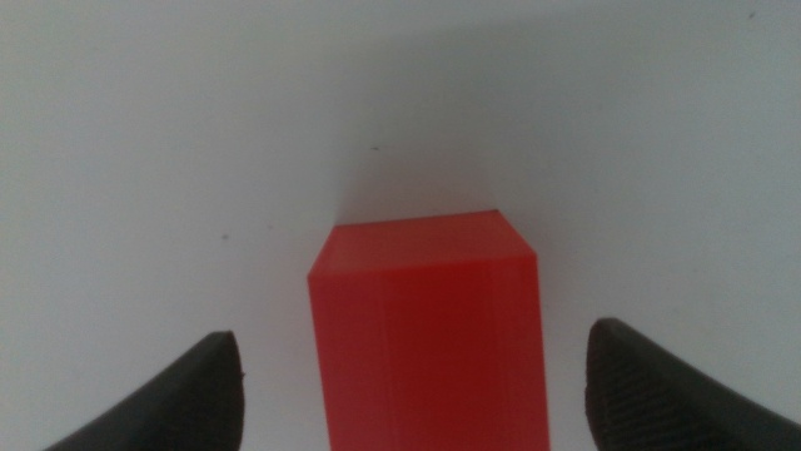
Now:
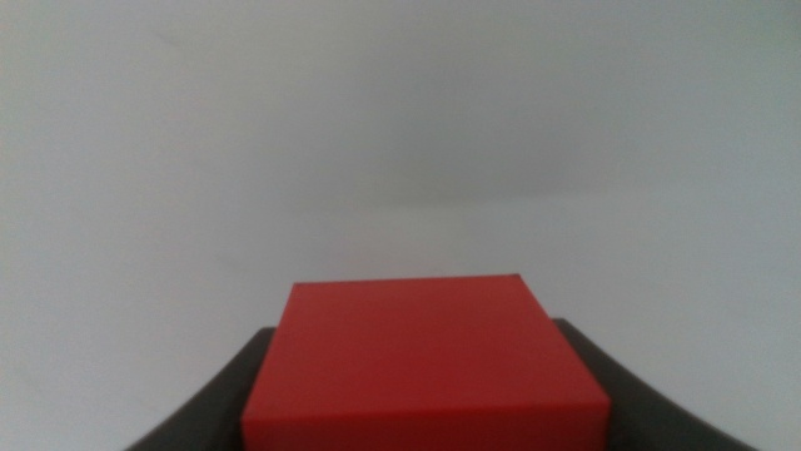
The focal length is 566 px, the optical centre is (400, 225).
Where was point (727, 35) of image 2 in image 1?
out of view
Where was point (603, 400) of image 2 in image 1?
on the gripper
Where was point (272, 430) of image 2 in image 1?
on the gripper
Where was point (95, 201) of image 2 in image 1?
hidden
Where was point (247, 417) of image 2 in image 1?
on the gripper
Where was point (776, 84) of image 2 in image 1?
out of view
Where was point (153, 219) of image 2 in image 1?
hidden
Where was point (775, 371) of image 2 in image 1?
out of view
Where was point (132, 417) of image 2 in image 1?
out of view
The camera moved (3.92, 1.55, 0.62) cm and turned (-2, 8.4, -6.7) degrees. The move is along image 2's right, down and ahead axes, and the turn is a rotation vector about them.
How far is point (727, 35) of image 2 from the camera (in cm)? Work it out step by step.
Match in image 1: out of view, so can't triangulate
Estimated depth ≈ 17.7 cm
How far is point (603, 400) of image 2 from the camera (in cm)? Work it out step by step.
Match in image 1: it moves with the camera, so can't triangulate
Estimated depth ≈ 8.4 cm
